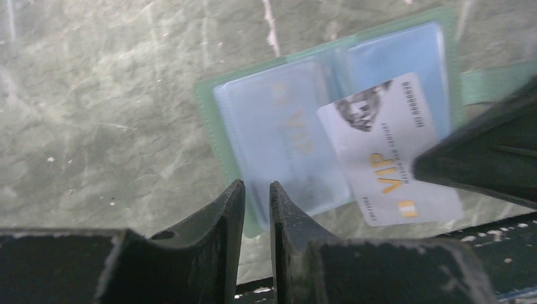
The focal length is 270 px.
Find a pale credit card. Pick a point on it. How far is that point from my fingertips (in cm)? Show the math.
Where the fingertips would meet: at (256, 185), depth ≈ 14.9 cm
Pale credit card: at (377, 123), depth ≈ 15.2 cm
Ahead = object depth − fingertip depth = 15.2 − 14.9 = 0.3 cm
Right of the fingertips ≈ 6.8 cm
Down from the fingertips ≈ -3.5 cm
Total distance = √(ahead² + right² + down²) = √(0.3² + 6.8² + (-3.5)²) = 7.7 cm
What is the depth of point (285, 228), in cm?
8.2
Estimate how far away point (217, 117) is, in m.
0.17
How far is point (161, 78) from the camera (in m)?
0.16
